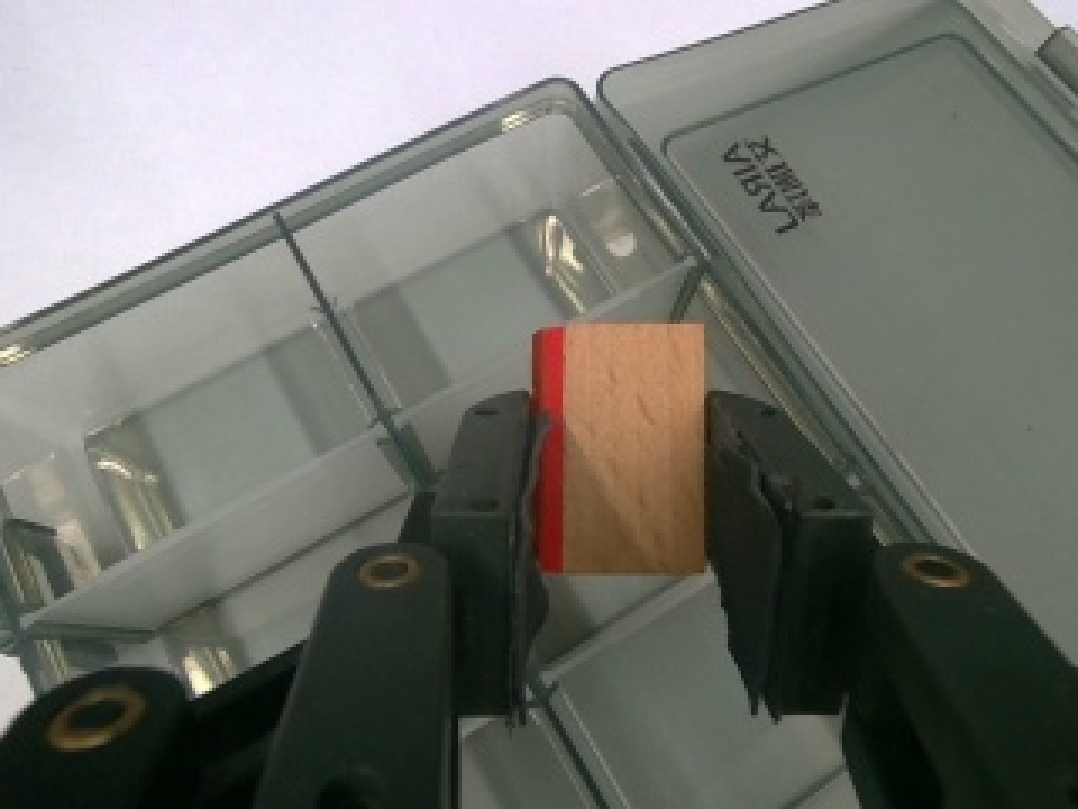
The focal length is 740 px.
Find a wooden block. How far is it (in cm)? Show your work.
Pixel: (618, 456)
Edges: (619, 325), (619, 574)
Size in pixels = 574 − 325 = 249 px
Physical size ≈ 3.2 cm
Distance from the camera = focal length × physical size / size in pixels = 740 × 3.2 / 249 = 9.5 cm
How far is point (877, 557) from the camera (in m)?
0.070
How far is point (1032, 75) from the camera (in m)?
0.199
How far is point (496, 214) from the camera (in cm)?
17.4
